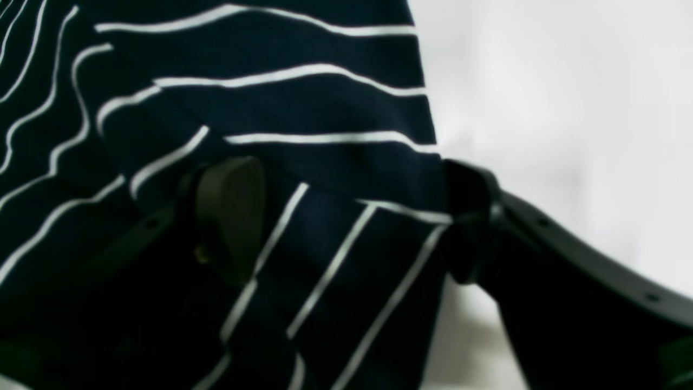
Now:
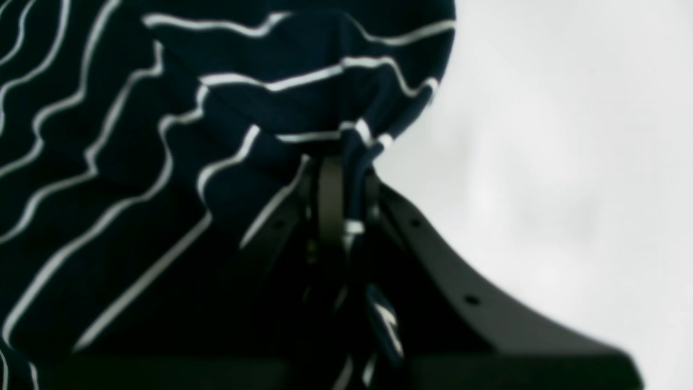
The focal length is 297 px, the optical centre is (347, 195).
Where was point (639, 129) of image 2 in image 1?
[672, 99]
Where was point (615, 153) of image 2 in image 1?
[645, 129]
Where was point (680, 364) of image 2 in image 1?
out of view
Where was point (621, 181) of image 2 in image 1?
[655, 162]
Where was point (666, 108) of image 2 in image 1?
out of view
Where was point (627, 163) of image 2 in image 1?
[660, 141]
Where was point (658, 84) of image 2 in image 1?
[689, 45]
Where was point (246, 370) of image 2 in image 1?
on the gripper
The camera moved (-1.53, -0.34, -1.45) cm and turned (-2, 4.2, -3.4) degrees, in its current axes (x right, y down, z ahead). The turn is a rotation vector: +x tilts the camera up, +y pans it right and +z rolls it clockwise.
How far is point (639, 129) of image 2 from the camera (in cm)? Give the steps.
In image 1: (672, 99)
Lens distortion: too large to triangulate
Estimated depth ≈ 13.1 cm
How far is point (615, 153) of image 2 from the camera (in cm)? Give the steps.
In image 1: (645, 129)
Lens distortion: small
Corrected for the turn = (645, 129) rotated by (2, -4.2, 3.4) degrees = (609, 139)
Parallax in y = 139 - 153 = -14 px
Pixels from centre = 139 - 195 = -56 px
Depth = (focal length · move down - pixels from centre · move ahead) / parallax = (297 · (-0.34) - (-56) · (-1.45)) / (-14) = (-100.98 - 81.2) / (-14) = -182.18 / (-14) = 13.0 cm
